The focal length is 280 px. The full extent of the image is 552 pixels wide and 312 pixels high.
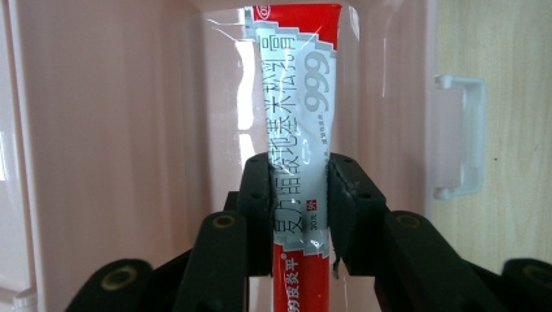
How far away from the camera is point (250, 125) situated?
0.228 meters

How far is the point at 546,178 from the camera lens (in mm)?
201

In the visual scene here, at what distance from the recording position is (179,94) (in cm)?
23.0

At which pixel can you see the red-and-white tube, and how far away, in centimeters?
[296,130], 9.0 centimeters

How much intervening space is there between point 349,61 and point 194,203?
17.0 cm

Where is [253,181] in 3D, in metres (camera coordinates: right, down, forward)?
(-0.007, 0.007, 0.085)

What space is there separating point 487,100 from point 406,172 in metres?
0.075

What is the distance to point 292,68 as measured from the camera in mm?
86

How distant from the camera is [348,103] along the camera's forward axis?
8.53 inches

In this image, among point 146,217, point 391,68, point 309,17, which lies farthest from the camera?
point 391,68

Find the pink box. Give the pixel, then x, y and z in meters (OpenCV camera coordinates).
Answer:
(117, 130), at (-0.092, -0.015, 0.164)

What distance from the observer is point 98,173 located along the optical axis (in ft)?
0.492

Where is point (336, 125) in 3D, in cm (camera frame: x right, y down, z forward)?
(4.7, -2.4, 21.9)

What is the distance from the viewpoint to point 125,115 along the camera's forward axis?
0.171 m

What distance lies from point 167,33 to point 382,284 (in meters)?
0.212

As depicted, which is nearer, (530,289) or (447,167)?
(530,289)

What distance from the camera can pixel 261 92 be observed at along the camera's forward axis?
225 millimetres

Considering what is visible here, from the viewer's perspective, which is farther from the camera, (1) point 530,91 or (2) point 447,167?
(1) point 530,91

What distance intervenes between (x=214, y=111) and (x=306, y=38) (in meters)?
0.160
